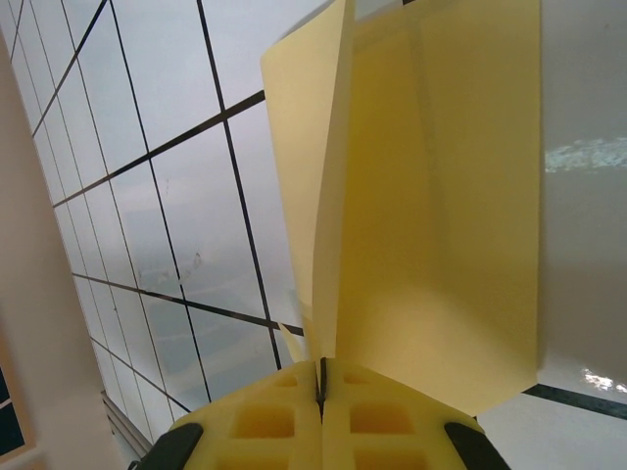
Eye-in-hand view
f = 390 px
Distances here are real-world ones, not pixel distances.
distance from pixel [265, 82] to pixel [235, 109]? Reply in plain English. A string stretched from pixel [265, 82] to pixel [235, 109] would measure 1.0 inches.
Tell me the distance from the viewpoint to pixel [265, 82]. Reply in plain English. Pixel [265, 82] is at a depth of 5.8 inches.
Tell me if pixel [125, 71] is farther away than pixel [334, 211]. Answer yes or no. Yes.
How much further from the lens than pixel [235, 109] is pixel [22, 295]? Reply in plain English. Relative to pixel [235, 109], pixel [22, 295] is further back by 15.2 inches.
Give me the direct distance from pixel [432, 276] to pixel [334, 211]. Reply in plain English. A string stretched from pixel [432, 276] to pixel [334, 211] would measure 1.6 inches.
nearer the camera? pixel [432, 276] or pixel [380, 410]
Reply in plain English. Between pixel [432, 276] and pixel [380, 410], the one closer to the camera is pixel [380, 410].
